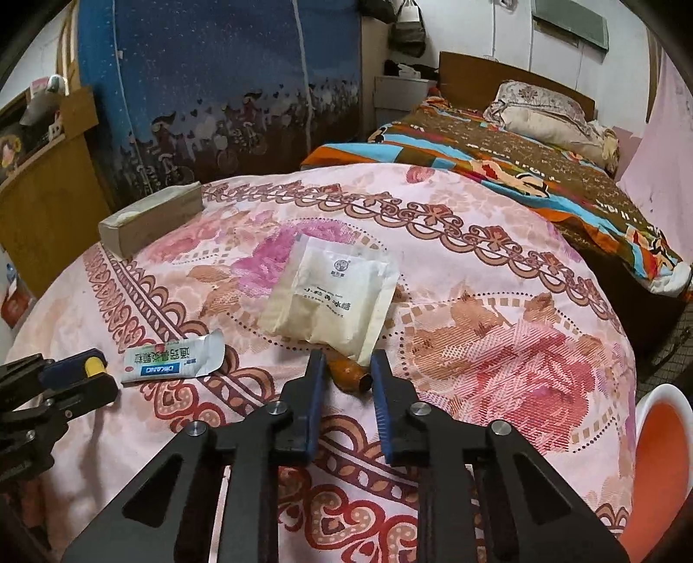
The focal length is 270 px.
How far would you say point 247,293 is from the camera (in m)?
0.14

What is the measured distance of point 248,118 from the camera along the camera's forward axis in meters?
0.76

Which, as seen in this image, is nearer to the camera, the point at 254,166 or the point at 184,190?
the point at 184,190

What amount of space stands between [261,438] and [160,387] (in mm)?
85

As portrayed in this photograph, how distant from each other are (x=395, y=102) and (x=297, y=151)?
1.14 m

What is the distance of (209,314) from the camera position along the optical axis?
0.14 m

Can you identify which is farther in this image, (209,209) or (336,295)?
(209,209)

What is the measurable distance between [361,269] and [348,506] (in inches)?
4.61

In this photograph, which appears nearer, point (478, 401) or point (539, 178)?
point (478, 401)

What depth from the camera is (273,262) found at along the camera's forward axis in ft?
0.57

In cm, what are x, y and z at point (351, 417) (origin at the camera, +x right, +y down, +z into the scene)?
(0.3, 5.3, 10.2)

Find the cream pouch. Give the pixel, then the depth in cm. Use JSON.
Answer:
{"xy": [333, 298], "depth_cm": 13.3}

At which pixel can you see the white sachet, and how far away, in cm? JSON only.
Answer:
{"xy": [173, 361], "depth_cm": 11.6}

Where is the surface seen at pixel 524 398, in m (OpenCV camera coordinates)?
(0.087, 0.053, 0.099)

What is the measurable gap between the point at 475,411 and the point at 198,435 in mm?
110

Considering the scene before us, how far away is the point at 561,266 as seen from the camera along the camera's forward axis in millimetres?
150

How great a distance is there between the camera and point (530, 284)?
14.0 centimetres

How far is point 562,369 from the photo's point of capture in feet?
0.33

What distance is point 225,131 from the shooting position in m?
0.71
